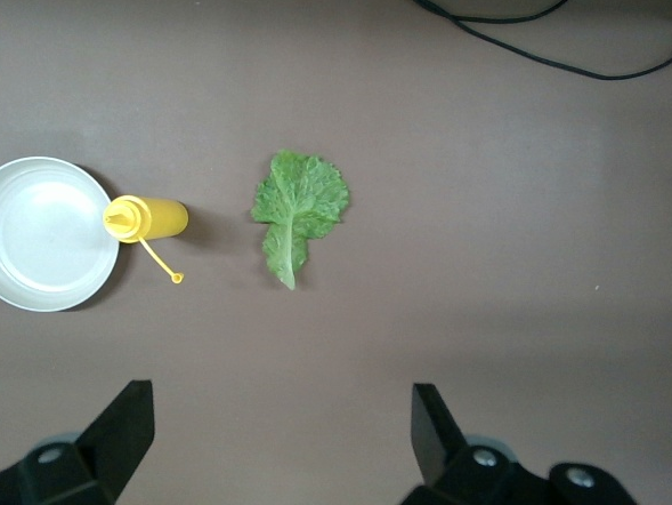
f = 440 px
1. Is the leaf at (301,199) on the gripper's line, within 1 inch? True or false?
False.
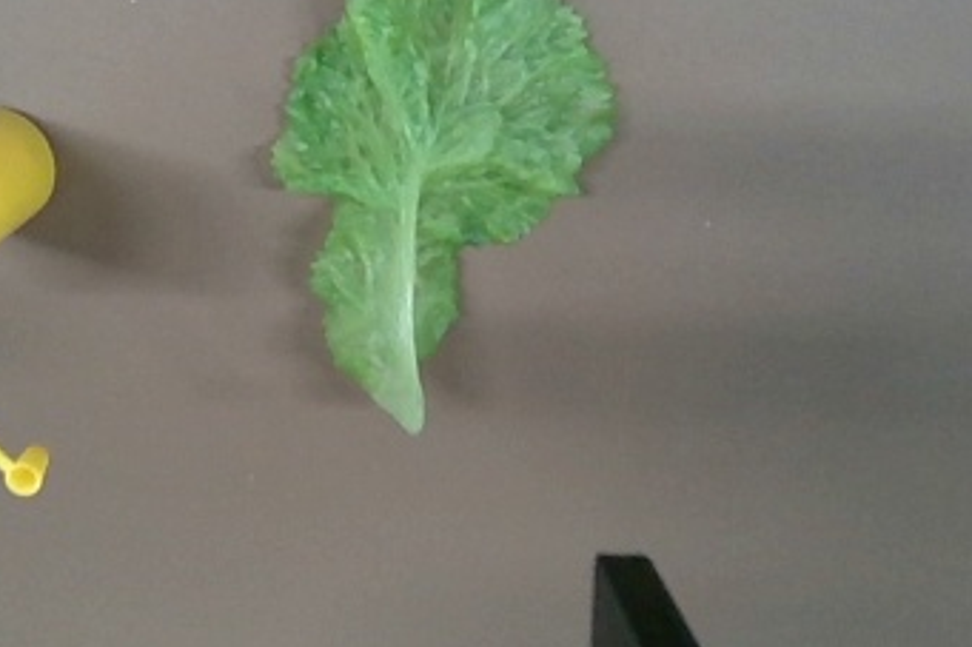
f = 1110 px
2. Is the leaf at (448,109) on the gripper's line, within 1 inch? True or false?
False.
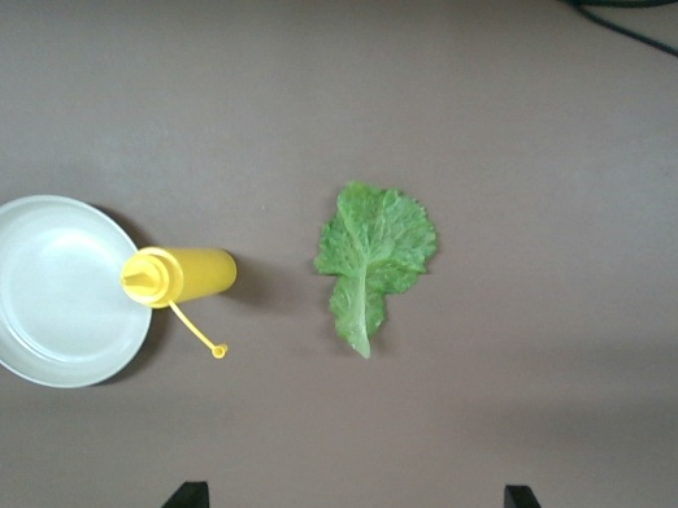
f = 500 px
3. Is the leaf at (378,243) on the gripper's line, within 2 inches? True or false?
False.
